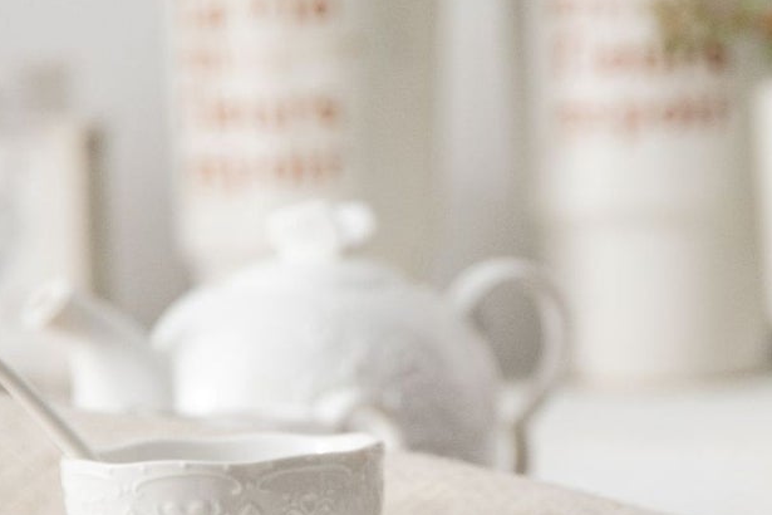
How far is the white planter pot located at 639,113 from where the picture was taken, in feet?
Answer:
6.6 ft
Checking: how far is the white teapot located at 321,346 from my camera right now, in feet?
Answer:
4.4 ft
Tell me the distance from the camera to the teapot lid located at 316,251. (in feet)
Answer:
4.6 ft
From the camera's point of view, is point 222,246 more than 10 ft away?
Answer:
no
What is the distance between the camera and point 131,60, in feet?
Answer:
7.2 ft
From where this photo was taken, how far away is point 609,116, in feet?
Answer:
6.6 ft
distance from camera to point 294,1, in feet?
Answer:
6.4 ft
